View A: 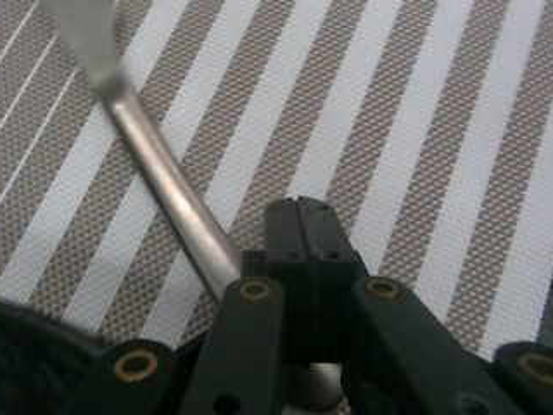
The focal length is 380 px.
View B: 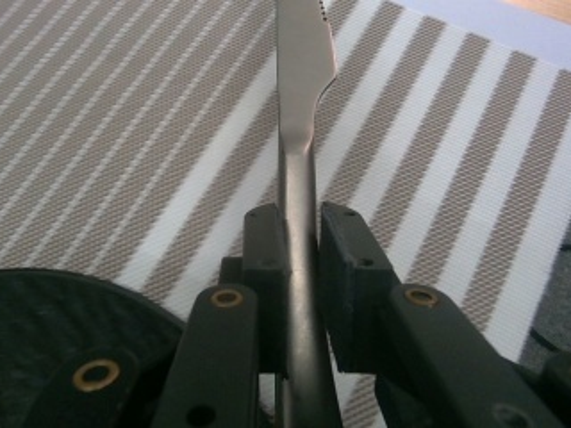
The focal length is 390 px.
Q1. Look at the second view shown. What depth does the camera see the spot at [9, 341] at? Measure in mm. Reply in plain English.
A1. The distance between the lens and the spot at [9, 341] is 131 millimetres.

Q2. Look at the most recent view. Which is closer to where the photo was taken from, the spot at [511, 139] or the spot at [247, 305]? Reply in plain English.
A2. When the spot at [511, 139] and the spot at [247, 305] are compared by distance to the camera, the closer is the spot at [247, 305].

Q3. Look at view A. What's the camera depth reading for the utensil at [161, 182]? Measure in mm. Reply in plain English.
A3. The utensil at [161, 182] has a depth from the camera of 112 millimetres.

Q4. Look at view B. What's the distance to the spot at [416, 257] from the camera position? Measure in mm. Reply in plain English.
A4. The distance from the camera to the spot at [416, 257] is 159 millimetres.

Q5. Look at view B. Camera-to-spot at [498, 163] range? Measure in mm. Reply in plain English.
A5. The range from the camera to the spot at [498, 163] is 173 millimetres.

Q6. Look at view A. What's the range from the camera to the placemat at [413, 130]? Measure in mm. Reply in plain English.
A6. The depth of the placemat at [413, 130] is 121 millimetres.

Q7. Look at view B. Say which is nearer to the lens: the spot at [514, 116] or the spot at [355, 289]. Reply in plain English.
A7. Between the spot at [514, 116] and the spot at [355, 289], the one more in the foreground is the spot at [355, 289].

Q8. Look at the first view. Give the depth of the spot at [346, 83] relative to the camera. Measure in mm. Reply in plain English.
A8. Measured from the camera, the spot at [346, 83] is 123 millimetres away.

